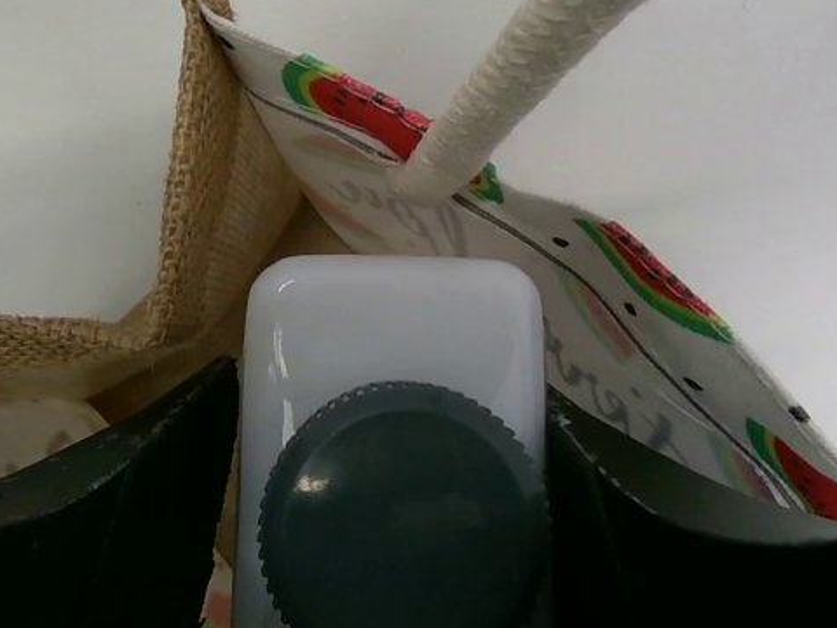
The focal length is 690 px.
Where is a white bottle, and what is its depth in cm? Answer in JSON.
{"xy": [393, 527], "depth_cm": 8.3}
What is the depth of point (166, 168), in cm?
27.1
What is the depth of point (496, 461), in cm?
8.6
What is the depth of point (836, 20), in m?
0.298
